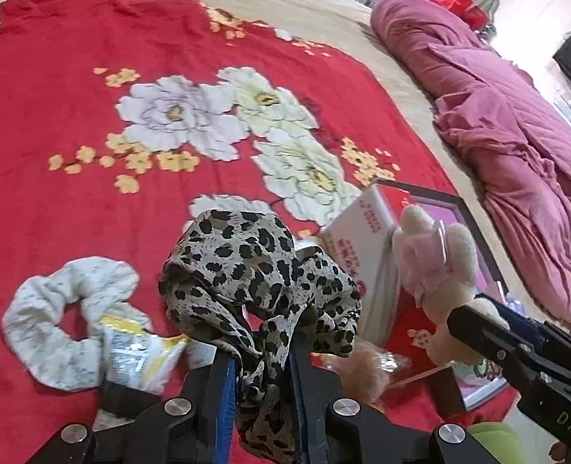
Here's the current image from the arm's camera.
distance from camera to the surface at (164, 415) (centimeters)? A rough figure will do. Somewhere near 7 cm.
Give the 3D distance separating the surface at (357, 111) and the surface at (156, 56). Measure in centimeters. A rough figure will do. My estimate is 35 cm.
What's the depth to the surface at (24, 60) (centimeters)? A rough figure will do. 30 cm, roughly.
